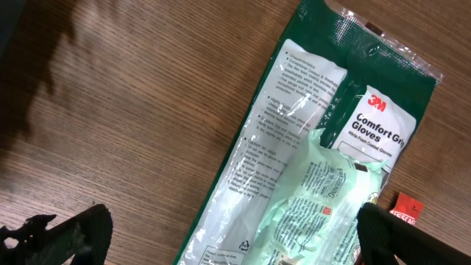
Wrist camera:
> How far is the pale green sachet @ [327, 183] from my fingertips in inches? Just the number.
3.1
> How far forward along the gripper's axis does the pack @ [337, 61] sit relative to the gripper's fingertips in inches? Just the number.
4.7
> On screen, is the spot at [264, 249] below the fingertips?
yes
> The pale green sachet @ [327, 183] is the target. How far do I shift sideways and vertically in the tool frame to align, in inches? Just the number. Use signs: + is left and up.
[-2.3, -0.8]
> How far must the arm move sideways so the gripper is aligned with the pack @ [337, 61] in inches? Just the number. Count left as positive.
-3.1
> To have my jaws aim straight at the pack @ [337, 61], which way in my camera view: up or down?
up
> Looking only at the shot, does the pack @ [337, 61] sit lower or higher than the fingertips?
higher
